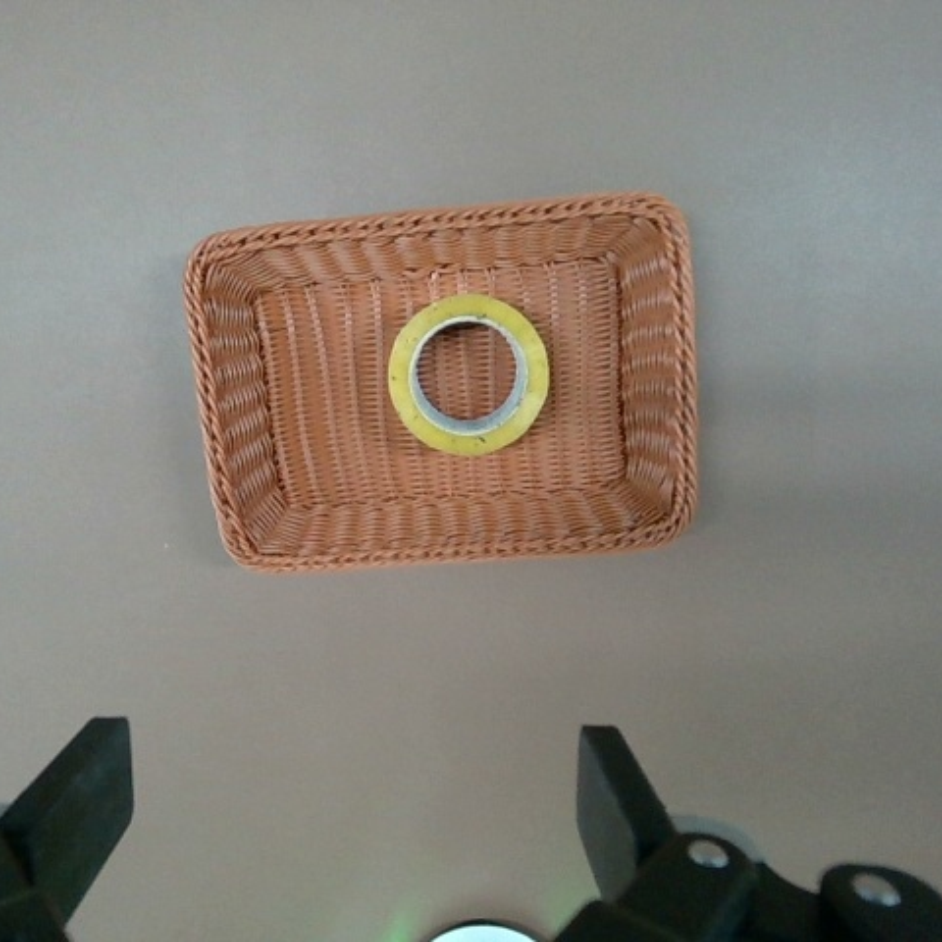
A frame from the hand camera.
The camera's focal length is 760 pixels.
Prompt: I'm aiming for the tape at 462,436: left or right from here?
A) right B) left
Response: A

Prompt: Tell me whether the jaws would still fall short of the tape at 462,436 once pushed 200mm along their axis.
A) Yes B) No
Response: A

